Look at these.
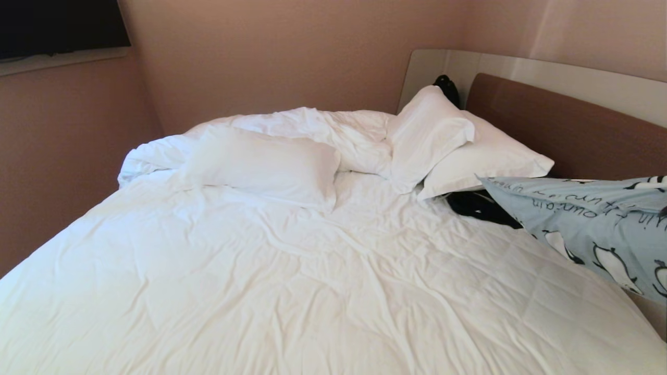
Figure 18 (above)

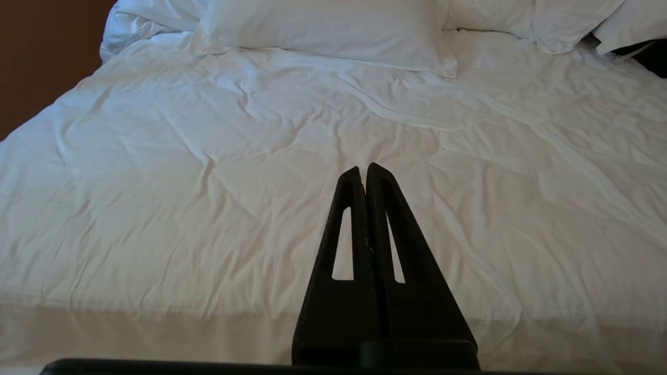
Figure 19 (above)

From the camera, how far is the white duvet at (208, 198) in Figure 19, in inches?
23.3

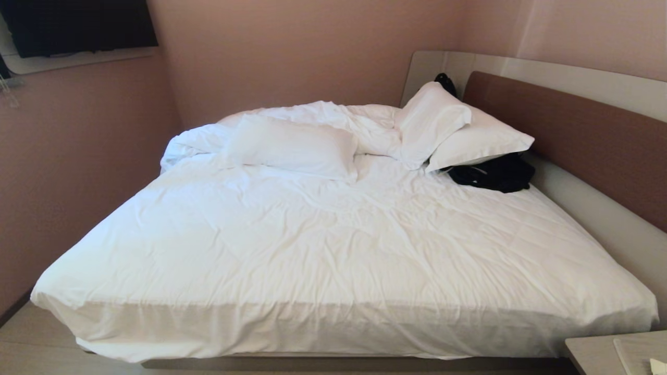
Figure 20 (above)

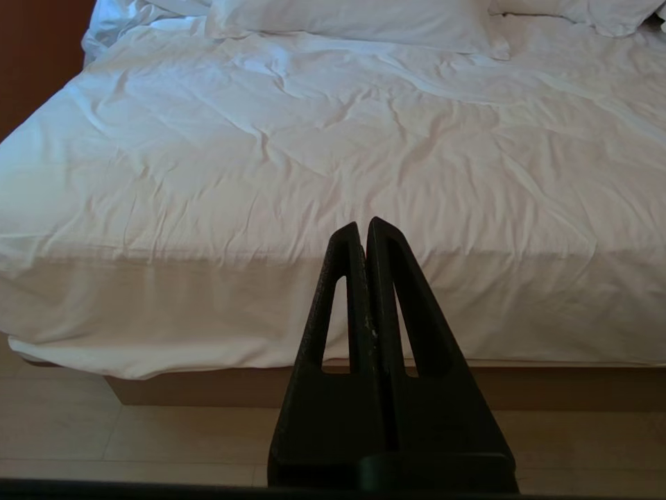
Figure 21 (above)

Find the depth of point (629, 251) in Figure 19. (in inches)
18.8

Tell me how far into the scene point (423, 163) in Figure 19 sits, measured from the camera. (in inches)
25.1

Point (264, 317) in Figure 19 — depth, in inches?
18.6

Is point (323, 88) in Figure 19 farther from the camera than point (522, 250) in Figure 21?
Yes.

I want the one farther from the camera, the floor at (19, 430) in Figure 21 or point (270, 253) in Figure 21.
floor at (19, 430) in Figure 21

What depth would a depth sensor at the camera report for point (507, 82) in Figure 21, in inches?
39.5

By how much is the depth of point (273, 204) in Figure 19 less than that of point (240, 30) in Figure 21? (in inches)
26.0

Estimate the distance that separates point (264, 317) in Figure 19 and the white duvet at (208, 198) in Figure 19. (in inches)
9.3

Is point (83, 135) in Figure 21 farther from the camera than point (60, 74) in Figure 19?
No.

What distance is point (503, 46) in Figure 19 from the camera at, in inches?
40.9

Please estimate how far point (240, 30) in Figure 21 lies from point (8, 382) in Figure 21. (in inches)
44.2

